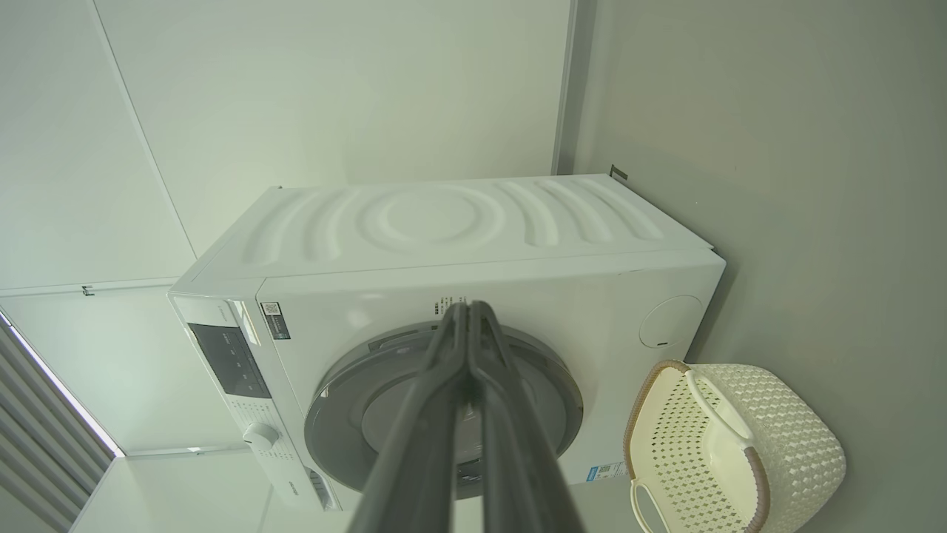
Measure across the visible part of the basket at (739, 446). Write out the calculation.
Physical span ≈ 30.1 cm
Opposite edges: (624, 446), (840, 446)
Span in the image = 840 - 624 = 216 px
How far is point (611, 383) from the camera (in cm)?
64.1
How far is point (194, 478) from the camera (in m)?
1.337
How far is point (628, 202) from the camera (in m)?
0.722
